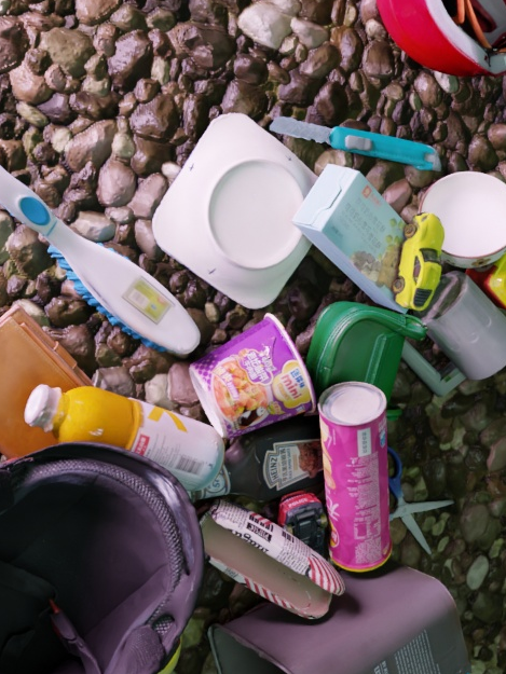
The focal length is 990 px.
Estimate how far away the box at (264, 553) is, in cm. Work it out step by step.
Edges: (204, 514), (340, 595)
Real size across the view: about 16.0 cm
Size in the image = sqrt((340 - 204)^2 + (595 - 514)^2) = 158 px
Distance = focal length * real size / size in the image = 990 * 16.0 / 158 = 100.3 cm
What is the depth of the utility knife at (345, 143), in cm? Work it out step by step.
Edges: (272, 119), (441, 162)
Real size across the view: about 18.7 cm
Size in the image = sqrt((441 - 272)^2 + (162 - 119)^2) = 174 px
Distance = focal length * real size / size in the image = 990 * 18.7 / 174 = 106.4 cm
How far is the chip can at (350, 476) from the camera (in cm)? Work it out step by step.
Edges: (352, 381), (358, 572)
Real size across the view: about 20.2 cm
Size in the image = sqrt((358 - 352)^2 + (572 - 381)^2) = 191 px
Distance = focal length * real size / size in the image = 990 * 20.2 / 191 = 104.7 cm
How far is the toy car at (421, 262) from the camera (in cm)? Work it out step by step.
Edges: (432, 213), (410, 311)
Real size across the view: about 10.7 cm
Size in the image = sqrt((432 - 410)^2 + (311 - 213)^2) = 100 px
Distance = focal length * real size / size in the image = 990 * 10.7 / 100 = 105.9 cm
